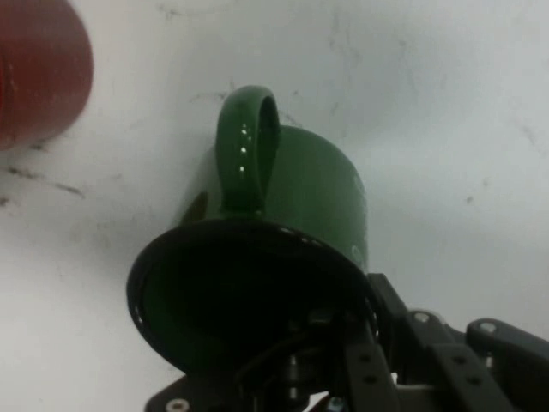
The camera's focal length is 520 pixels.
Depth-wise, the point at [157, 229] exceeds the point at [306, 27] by 44 mm.
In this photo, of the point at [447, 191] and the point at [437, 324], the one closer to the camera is the point at [437, 324].
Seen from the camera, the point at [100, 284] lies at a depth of 316 mm.
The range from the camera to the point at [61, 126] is 275 mm.
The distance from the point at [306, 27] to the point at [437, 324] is 170 mm.
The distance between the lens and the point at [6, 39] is 209 mm.
